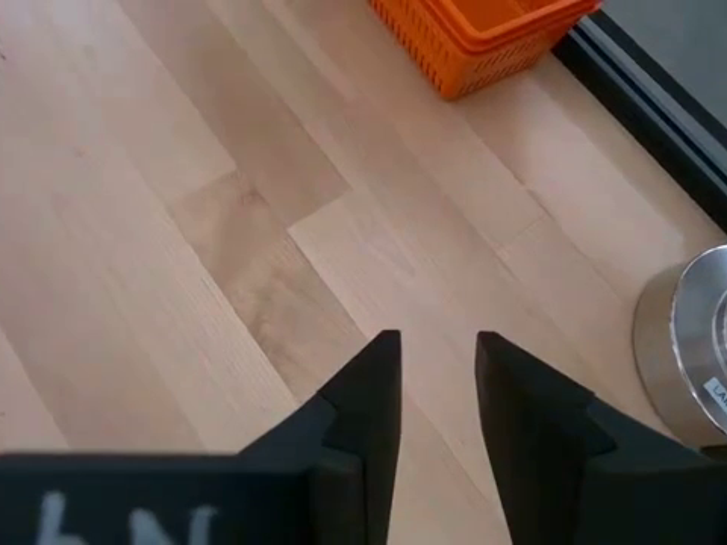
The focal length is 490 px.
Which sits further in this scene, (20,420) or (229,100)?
(229,100)

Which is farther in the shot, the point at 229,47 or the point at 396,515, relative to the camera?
the point at 229,47

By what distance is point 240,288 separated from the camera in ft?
0.87

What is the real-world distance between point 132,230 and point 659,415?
31.1cm

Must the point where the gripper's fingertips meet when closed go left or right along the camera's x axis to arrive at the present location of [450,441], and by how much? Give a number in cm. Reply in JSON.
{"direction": "right", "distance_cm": 2.8}

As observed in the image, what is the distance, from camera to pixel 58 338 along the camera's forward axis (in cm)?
24.5

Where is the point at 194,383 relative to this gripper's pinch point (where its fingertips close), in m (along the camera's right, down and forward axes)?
(-0.099, 0.036, 0.136)

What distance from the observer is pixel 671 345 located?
10.04 inches

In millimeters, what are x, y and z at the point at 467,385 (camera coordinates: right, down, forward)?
(56, 61, 260)

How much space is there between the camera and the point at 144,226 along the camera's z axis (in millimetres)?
272

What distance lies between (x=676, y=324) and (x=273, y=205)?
9.25 inches

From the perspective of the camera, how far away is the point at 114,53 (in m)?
0.31

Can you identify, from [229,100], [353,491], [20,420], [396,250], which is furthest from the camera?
[229,100]

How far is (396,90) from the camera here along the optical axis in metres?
0.33

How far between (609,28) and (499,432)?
0.41 meters

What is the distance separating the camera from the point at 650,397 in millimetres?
270

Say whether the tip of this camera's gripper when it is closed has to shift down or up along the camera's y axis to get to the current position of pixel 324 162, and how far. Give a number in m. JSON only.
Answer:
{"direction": "up", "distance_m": 0.086}

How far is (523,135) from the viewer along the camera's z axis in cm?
33.0

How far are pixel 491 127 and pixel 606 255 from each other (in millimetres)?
114

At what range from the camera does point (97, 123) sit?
0.961ft

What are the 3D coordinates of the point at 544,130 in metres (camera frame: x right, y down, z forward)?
(0.127, -0.099, 0.334)

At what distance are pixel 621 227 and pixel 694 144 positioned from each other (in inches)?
3.46

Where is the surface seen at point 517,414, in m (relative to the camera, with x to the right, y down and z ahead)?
(0.025, 0.023, 0.076)

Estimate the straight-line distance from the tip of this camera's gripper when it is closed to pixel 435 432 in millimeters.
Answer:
156

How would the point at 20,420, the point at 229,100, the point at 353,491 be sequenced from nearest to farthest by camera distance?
1. the point at 353,491
2. the point at 20,420
3. the point at 229,100

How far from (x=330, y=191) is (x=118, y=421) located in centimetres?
16.3

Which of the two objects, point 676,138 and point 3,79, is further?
point 676,138
